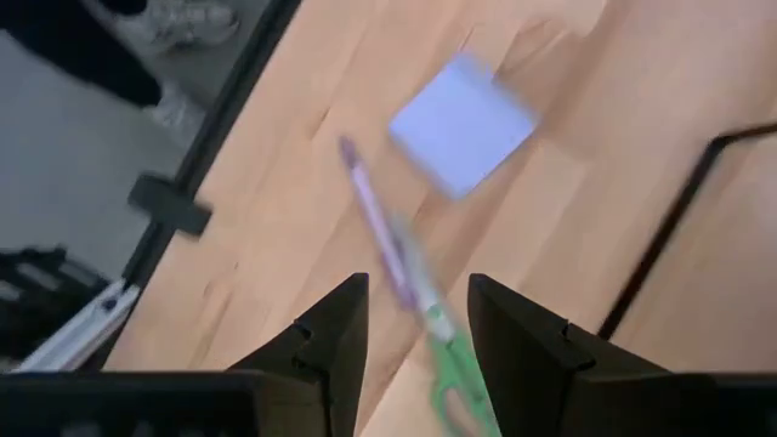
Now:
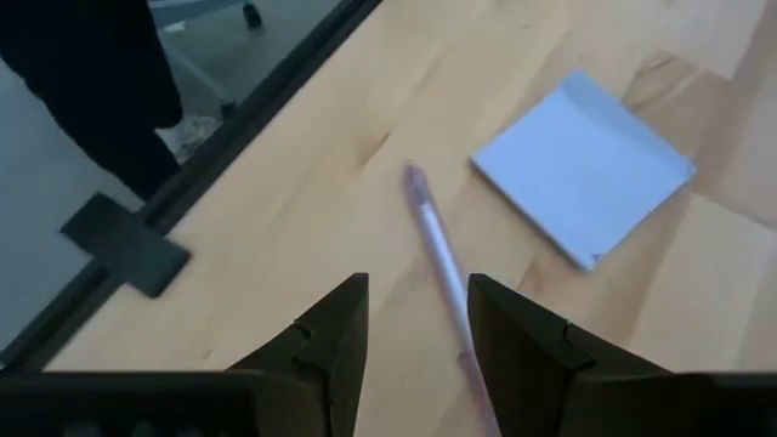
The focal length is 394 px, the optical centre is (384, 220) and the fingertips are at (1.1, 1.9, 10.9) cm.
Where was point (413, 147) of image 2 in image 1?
[345, 120]
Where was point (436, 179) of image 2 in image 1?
[362, 144]
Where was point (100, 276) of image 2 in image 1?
[159, 229]
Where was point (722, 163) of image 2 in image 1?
[566, 113]
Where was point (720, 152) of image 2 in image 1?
[566, 104]
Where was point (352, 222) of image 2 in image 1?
[309, 179]
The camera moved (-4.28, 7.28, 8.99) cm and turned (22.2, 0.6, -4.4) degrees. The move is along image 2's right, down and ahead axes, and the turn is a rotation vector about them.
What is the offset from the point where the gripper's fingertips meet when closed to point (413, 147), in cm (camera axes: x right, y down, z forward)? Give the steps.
In image 1: (345, 120)
Lens distortion: small
Without the rotation = (345, 120) rotated by (-22.2, -0.6, 4.4) degrees = (343, 272)
Shift in y = 272 - 147 = 125 px
Pixels from centre = 272 - 220 = 52 px
Depth = (focal length * move down - pixels from centre * move ahead) / shift = (394 * 7.28 - 52 * 8.99) / 125 = (2868.32 - 467.48) / 125 = 2400.84 / 125 = 19.2 cm
Right of the camera = (x - centre x) * depth / focal length = (413 - 384) * 19.2 / 394 = 1.4 cm
Down from the camera = (y - centre y) * depth / focal length = (147 - 220) * 19.2 / 394 = -3.6 cm
Offset = (right, down, depth) - fingertips = (1.4, -3.6, 19.2) - (1.1, 1.9, 10.9) = (0.3, -5.5, 8.3) cm
Is that point where the fingertips would close? no
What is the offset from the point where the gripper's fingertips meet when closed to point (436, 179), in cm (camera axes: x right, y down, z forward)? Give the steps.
In image 1: (362, 144)
Lens distortion: small
Without the rotation = (362, 144) rotated by (-22.2, -0.6, 4.4) degrees = (358, 297)
Shift in y = 297 - 179 = 118 px
Pixels from centre = 297 - 220 = 77 px
Depth = (focal length * move down - pixels from centre * move ahead) / shift = (394 * 7.28 - 77 * 8.99) / 118 = (2868.32 - 692.23) / 118 = 2176.09 / 118 = 18.4 cm
Right of the camera = (x - centre x) * depth / focal length = (436 - 384) * 18.4 / 394 = 2.4 cm
Down from the camera = (y - centre y) * depth / focal length = (179 - 220) * 18.4 / 394 = -1.9 cm
Offset = (right, down, depth) - fingertips = (2.4, -1.9, 18.4) - (1.1, 1.9, 10.9) = (1.3, -3.8, 7.5) cm
Is that point where the fingertips would close? no
